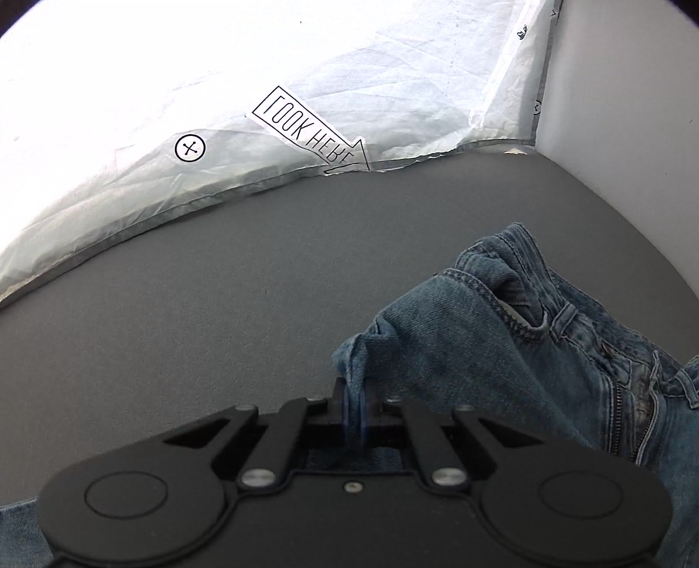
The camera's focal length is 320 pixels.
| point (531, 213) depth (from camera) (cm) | 33.4 |
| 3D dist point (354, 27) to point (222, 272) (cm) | 26.0 |
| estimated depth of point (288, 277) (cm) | 24.3 |
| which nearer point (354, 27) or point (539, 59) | point (354, 27) |
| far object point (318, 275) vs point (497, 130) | point (497, 130) |
